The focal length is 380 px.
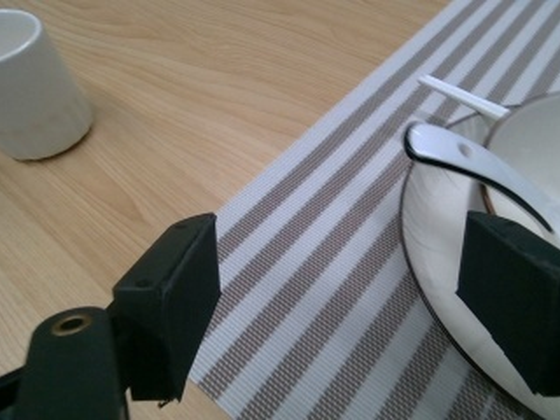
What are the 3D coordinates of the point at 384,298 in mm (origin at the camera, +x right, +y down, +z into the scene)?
(51, 43, 183)

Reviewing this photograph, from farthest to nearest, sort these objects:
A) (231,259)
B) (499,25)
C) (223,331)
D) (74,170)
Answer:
(499,25)
(74,170)
(231,259)
(223,331)

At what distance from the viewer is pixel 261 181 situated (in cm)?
23.4

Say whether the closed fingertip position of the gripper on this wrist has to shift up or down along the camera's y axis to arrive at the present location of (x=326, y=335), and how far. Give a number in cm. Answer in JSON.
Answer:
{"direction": "down", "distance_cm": 5.2}

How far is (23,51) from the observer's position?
21.0cm

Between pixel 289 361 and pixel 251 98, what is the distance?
0.19m

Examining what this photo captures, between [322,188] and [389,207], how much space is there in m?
0.04

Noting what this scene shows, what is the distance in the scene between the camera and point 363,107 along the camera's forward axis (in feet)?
0.88

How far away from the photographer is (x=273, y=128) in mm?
261

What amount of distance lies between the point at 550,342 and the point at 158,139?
9.80 inches

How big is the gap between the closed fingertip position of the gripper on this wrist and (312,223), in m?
0.10

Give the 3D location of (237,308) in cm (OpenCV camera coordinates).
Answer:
(-2.0, 4.8, 18.7)

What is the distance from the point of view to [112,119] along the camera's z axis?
0.914ft

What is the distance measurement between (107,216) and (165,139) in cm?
6.6

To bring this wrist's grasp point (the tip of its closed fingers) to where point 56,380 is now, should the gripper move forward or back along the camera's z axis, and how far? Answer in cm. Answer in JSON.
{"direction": "back", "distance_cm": 5.9}

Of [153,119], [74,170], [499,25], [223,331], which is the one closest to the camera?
[223,331]

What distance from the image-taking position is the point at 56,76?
9.15 inches

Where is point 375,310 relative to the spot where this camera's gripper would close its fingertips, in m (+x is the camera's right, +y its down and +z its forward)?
(0.029, 0.042, 0.069)

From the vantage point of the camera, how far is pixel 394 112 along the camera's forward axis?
0.861 feet

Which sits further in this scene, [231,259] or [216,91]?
[216,91]

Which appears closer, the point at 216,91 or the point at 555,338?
the point at 555,338

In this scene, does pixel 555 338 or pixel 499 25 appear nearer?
pixel 555 338

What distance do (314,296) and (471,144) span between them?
0.327ft

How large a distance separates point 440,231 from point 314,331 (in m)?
0.08

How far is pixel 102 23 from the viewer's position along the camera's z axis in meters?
0.36

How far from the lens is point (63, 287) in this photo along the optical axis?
20.2 centimetres

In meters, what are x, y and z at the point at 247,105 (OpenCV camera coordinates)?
(-0.023, -0.075, 0.278)
